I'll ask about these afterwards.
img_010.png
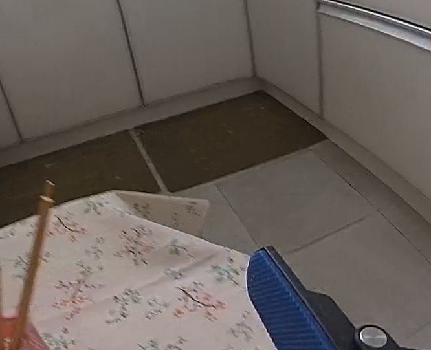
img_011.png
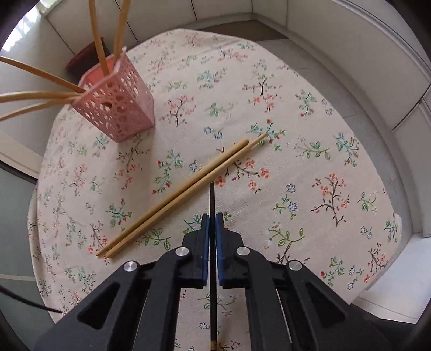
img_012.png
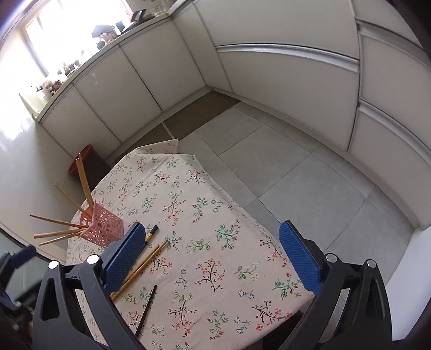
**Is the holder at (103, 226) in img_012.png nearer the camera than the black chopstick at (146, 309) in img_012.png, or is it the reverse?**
the black chopstick

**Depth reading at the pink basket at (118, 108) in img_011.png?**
approximately 17.5 cm

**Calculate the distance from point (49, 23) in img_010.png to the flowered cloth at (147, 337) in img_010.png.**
approximately 93.1 cm

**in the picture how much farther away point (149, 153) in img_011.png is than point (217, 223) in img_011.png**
approximately 8.7 cm

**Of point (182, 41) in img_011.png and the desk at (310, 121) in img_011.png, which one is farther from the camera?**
point (182, 41) in img_011.png

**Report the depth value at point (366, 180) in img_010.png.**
approximately 95.9 cm

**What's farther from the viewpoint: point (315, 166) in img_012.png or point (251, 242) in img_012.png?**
point (315, 166) in img_012.png

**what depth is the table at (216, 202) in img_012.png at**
approximately 31.3 cm

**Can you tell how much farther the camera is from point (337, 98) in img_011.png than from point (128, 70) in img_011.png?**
approximately 31.0 cm

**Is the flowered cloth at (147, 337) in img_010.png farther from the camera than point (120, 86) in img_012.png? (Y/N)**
N

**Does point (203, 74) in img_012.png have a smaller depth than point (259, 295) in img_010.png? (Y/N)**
N

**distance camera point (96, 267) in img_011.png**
approximately 16.0 cm

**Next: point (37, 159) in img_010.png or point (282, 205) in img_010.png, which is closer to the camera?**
point (282, 205) in img_010.png

